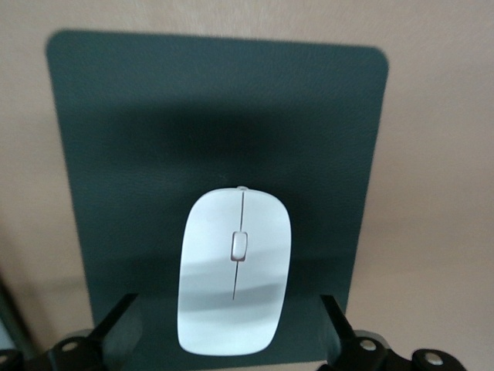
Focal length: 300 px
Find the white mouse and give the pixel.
(235, 270)

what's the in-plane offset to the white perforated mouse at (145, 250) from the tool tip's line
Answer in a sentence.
I can't answer that: there isn't a white perforated mouse in the photo.

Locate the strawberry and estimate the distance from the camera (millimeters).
The camera can't see the strawberry from here.

